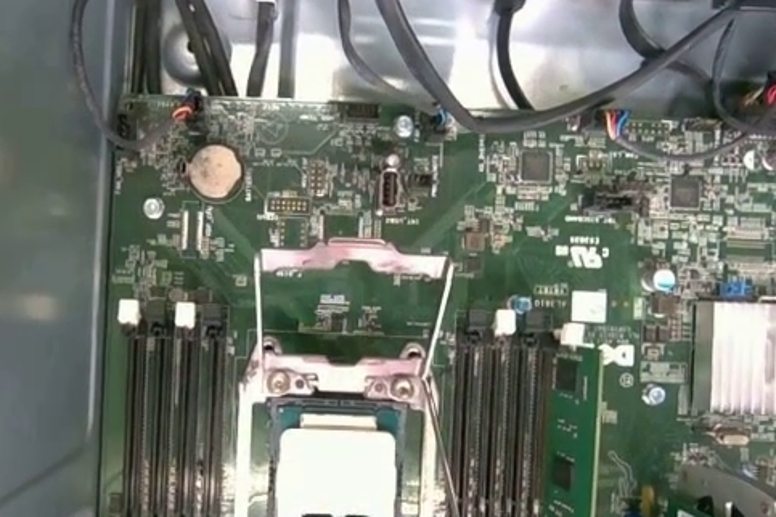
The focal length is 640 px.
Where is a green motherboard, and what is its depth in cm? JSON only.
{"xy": [551, 256], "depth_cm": 24.4}
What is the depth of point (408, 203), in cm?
24.5
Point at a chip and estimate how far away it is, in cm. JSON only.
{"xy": [537, 162], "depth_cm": 24.4}
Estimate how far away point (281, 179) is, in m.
0.245
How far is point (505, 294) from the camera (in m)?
0.244
